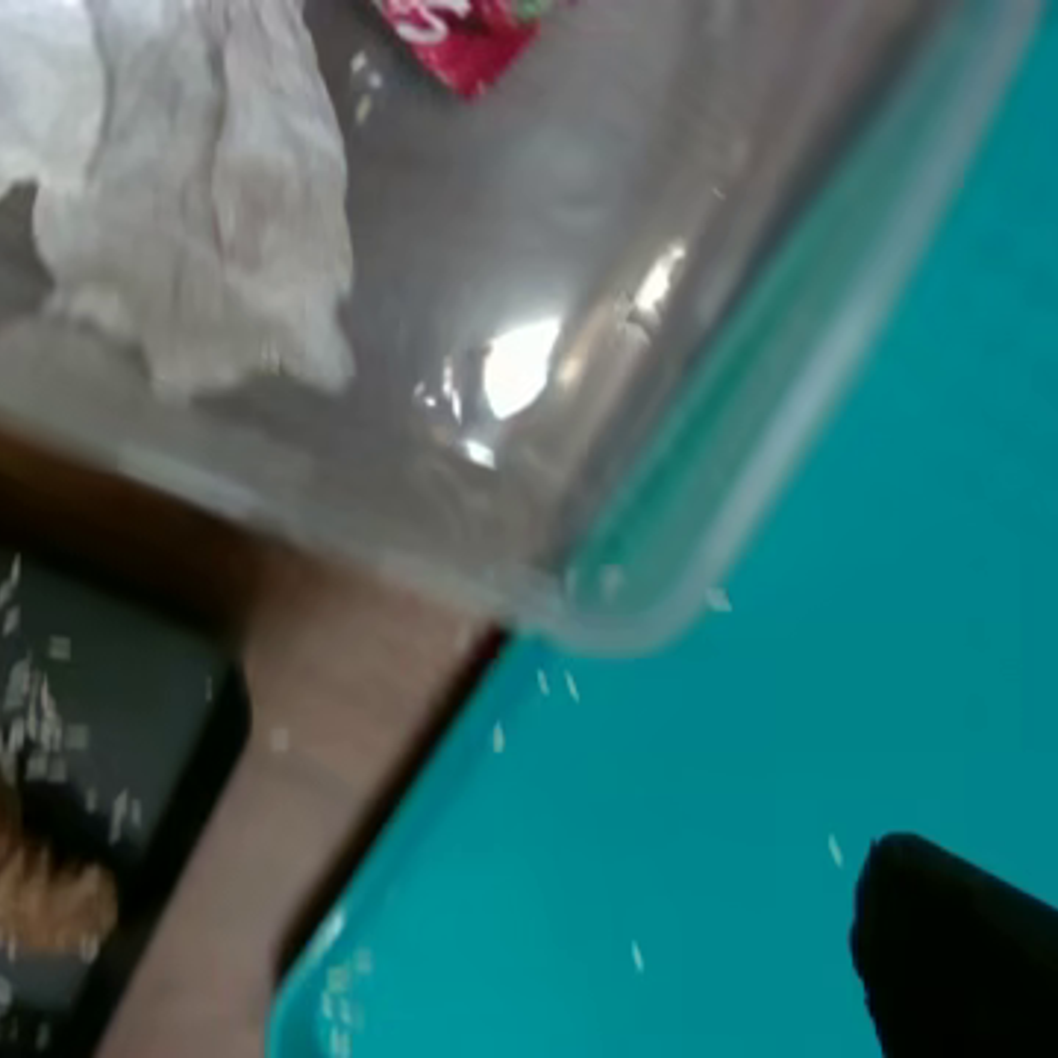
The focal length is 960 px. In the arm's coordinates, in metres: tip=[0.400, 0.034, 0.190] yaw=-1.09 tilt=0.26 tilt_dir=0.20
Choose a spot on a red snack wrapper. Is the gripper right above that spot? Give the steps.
Red snack wrapper: pixel (454, 54)
Where the gripper would land: (354, 516)
Offset right in the picture ≈ 0.023 m
Offset up in the picture ≈ 0.117 m
Picture right, in the arm's axes = (cos(yaw), sin(yaw)) = (cos(-1.09), sin(-1.09)) = (0.462, -0.887)
Picture up, in the arm's axes = (-sin(yaw), cos(yaw)) = (0.887, 0.462)
Move = offset right × picture right + offset up × picture up = 0.023 × (0.462, -0.887) + 0.117 × (0.887, 0.462) = (0.114, 0.034) m
Target = tip + move = (0.400, 0.034) + (0.114, 0.034) = (0.514, 0.068) m
Length of the move = √(0.114² + 0.034²) = 0.119 m
Lined up (within 0.02 m)? 0.119 ≥ 0.02, so no
